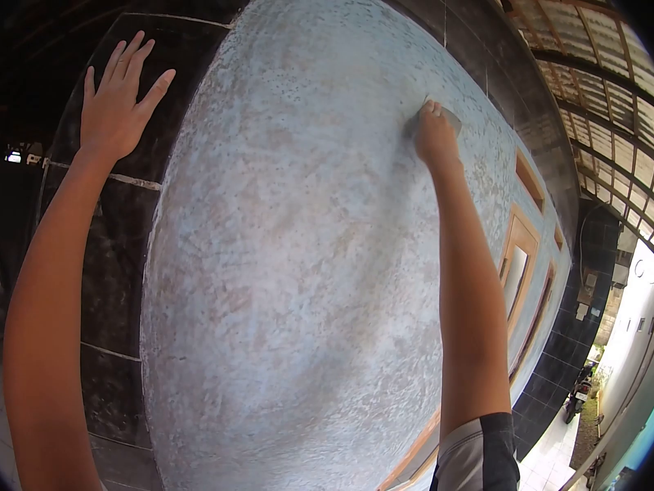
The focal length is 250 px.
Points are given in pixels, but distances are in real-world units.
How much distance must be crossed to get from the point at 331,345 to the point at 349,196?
250 millimetres

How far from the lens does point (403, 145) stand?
397 millimetres

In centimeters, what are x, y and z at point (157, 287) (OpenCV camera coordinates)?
(-21.8, 5.3, 26.7)

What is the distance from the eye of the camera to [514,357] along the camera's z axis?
1040 mm

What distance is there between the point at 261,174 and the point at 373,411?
0.573m

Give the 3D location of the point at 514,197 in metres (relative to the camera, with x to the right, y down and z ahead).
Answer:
(0.617, -0.160, 0.645)

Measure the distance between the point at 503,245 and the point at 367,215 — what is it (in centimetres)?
55.0

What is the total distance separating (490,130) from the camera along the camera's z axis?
0.526 m

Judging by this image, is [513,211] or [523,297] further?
[523,297]

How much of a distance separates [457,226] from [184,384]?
448 millimetres

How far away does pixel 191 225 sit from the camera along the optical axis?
277 mm

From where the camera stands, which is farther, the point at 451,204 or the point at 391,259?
the point at 391,259

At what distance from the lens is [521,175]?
2.292 feet

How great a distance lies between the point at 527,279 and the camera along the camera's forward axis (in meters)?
0.851

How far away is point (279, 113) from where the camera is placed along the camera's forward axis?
0.969ft

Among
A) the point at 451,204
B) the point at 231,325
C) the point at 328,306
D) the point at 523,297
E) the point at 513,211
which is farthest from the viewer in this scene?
the point at 523,297

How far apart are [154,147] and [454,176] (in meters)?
0.384

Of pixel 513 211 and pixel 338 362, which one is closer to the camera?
pixel 338 362

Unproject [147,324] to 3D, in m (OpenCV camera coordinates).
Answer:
(-0.242, 0.106, 0.265)

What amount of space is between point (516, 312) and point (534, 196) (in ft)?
1.672

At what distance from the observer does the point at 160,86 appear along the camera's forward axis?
0.648ft

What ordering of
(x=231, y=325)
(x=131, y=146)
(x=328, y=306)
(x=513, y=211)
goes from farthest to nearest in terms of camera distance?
(x=513, y=211), (x=328, y=306), (x=231, y=325), (x=131, y=146)

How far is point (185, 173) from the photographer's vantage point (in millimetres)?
261
